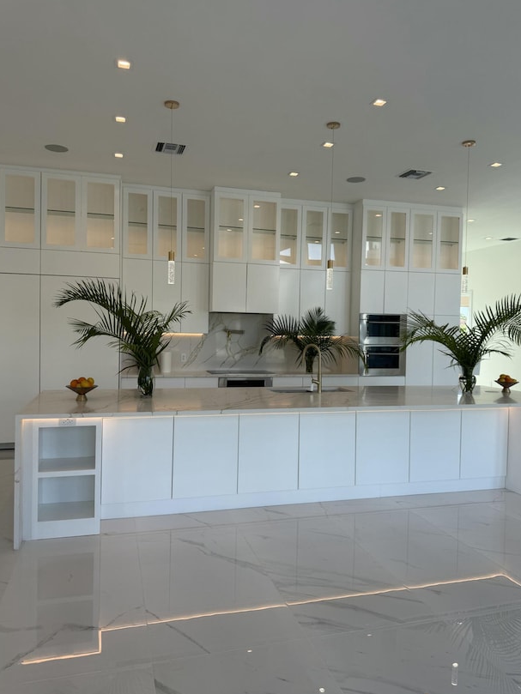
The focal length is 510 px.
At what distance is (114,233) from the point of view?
5.77m

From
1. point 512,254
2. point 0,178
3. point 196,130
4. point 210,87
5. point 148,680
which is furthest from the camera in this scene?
point 512,254

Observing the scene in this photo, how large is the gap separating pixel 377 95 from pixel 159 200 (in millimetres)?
3302

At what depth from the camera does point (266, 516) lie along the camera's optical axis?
12.2 ft

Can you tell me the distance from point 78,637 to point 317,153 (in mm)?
4253

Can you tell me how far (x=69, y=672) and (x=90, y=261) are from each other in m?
4.45

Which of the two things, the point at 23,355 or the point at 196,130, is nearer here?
the point at 196,130

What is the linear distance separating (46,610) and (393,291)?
551cm

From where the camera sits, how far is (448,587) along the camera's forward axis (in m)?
2.75

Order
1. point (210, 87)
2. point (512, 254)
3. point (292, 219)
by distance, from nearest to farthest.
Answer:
point (210, 87), point (292, 219), point (512, 254)

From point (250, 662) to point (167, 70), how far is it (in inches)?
133

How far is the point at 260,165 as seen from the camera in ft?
17.3

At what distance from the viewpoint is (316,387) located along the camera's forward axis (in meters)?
4.60

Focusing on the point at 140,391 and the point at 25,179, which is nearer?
the point at 140,391

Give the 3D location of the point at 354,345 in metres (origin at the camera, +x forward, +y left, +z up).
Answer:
(6.83, -1.25, 0.02)

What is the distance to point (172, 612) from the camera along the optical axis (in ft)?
8.05

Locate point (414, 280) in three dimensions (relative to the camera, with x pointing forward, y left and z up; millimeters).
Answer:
(6846, -2071, 886)

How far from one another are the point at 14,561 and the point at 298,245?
495 centimetres

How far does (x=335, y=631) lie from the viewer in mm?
2319

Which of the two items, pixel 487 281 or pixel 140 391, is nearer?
pixel 140 391

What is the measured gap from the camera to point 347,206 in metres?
6.86

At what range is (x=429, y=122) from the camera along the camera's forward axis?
13.3 feet

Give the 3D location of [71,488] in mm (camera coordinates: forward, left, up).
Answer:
(3606, 1321, -991)
